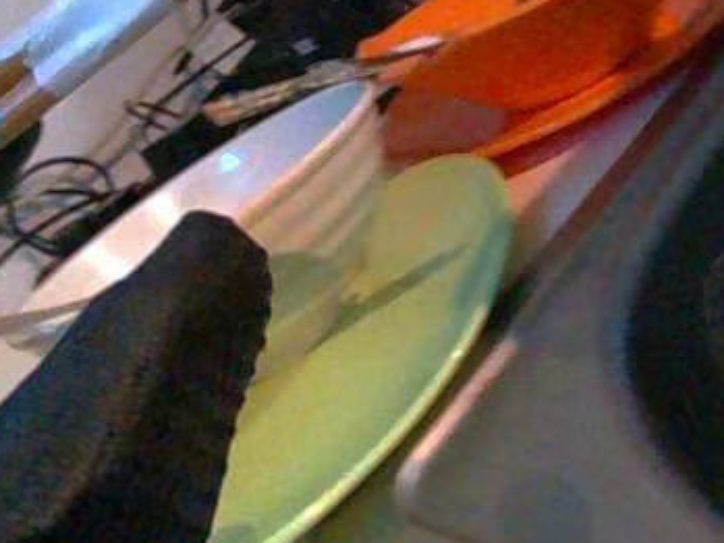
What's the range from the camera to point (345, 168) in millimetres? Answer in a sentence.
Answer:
Point (345, 168) has a depth from the camera of 264 mm.
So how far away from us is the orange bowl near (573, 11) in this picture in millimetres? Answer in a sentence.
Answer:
The orange bowl near (573, 11) has a depth from the camera of 301 mm.
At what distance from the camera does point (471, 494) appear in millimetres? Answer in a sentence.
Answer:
The distance between the lens and point (471, 494) is 193 mm.
